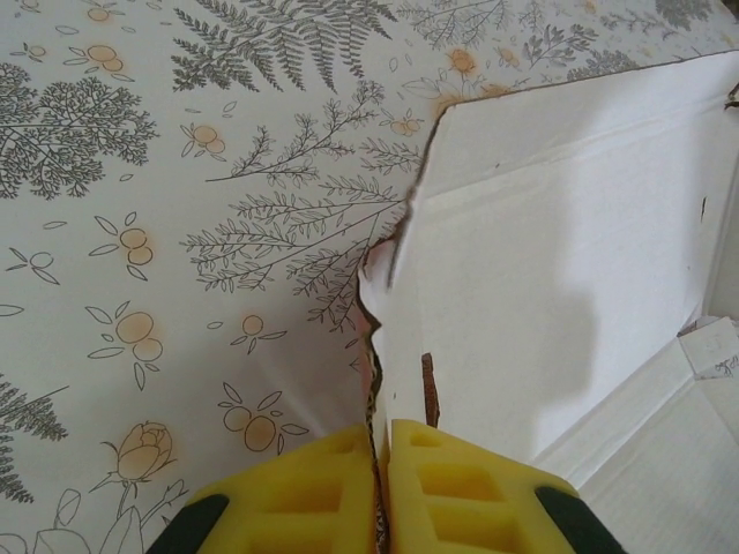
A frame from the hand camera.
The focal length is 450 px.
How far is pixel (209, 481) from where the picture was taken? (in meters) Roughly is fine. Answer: It's 0.16 m away.
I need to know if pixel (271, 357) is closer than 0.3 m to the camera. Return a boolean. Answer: True
